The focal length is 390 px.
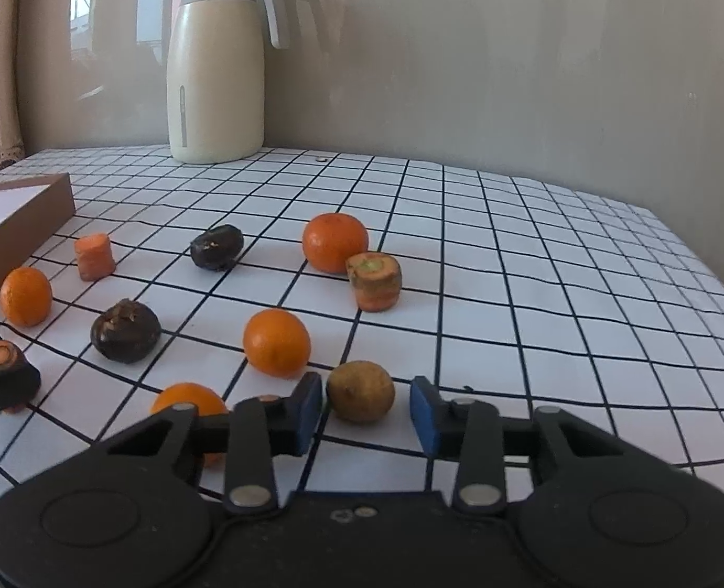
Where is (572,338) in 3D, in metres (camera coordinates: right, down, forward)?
(0.130, 0.028, 0.215)

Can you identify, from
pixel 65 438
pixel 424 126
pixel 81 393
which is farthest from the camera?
pixel 424 126

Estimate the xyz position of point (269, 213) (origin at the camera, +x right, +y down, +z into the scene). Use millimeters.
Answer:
(-81, -71, 332)

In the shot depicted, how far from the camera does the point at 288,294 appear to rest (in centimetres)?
23.6

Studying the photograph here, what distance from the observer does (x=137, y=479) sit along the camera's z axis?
2.13 inches

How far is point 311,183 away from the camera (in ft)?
1.319

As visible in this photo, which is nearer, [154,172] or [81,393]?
[81,393]

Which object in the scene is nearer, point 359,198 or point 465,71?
point 359,198

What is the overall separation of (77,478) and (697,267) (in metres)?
0.511

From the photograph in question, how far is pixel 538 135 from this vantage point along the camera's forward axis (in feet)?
1.521

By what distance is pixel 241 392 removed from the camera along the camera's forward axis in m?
0.170

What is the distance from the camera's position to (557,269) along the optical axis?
286 millimetres

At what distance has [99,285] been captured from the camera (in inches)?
8.97

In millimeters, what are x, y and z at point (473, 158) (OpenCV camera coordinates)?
(153, -188, 500)

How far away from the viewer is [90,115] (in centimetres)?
55.1

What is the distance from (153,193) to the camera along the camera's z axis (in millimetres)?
367

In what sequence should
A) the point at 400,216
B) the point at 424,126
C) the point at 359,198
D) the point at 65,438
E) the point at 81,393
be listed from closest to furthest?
the point at 65,438, the point at 81,393, the point at 400,216, the point at 359,198, the point at 424,126

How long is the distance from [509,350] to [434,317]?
48mm

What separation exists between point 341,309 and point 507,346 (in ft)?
0.320

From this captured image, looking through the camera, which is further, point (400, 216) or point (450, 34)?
point (450, 34)

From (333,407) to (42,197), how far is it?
0.329 metres

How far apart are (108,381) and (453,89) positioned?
49.6 cm

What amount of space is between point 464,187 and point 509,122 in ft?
0.460
